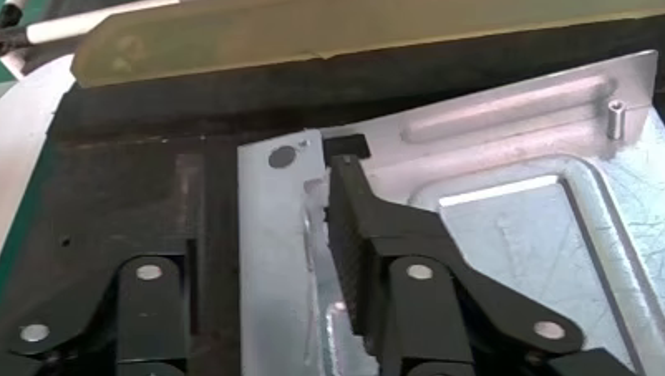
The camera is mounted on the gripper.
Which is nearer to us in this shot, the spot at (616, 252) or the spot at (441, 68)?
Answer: the spot at (616, 252)
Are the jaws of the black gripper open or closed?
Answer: Open
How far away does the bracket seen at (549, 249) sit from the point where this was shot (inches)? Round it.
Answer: roughly 8 inches
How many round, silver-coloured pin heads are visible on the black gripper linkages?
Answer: There are four round, silver-coloured pin heads visible on the linkages.
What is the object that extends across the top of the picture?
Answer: It is a long, yellowish-brown bar or strip.
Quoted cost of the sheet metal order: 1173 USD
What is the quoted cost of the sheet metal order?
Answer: The quoted cost of the sheet metal order is 1173 USD.
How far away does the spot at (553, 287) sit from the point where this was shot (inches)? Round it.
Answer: roughly 7 inches
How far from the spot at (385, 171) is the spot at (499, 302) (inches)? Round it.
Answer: roughly 4 inches
